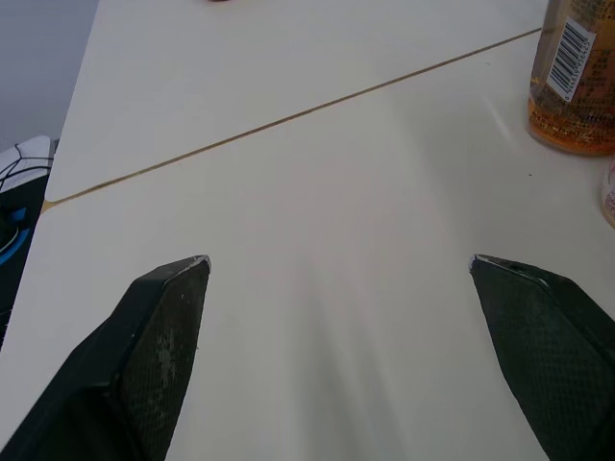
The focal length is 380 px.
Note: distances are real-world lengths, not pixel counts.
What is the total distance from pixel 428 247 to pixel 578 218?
0.07 m

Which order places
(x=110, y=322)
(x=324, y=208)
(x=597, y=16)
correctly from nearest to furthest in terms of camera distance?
1. (x=110, y=322)
2. (x=597, y=16)
3. (x=324, y=208)

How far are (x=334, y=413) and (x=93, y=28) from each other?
524mm

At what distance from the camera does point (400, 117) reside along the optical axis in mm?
242

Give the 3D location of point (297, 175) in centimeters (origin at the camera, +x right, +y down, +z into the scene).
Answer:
(-0.7, -3.4, 23.6)

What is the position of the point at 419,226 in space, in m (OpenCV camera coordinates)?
(0.057, -0.002, 0.194)

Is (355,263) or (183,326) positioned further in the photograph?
(355,263)

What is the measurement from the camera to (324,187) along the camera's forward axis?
8.83 inches

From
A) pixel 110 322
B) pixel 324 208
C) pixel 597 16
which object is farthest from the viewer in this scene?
pixel 324 208

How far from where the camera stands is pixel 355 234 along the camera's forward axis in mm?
200

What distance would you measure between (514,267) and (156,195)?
0.23 meters

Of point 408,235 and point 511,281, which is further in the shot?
point 408,235

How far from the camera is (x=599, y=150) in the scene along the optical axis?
7.26 inches

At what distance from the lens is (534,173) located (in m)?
0.20

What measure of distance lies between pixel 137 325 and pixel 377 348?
0.12 metres

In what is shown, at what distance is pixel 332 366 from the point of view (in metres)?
0.17

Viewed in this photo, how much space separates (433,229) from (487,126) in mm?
79

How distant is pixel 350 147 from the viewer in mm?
238

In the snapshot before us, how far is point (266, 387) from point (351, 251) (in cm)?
7.7

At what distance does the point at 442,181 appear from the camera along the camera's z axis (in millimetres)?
206

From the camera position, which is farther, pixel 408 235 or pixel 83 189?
pixel 83 189

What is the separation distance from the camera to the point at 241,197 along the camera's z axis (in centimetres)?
23.6

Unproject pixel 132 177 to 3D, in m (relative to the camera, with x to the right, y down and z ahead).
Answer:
(-0.127, -0.038, 0.269)
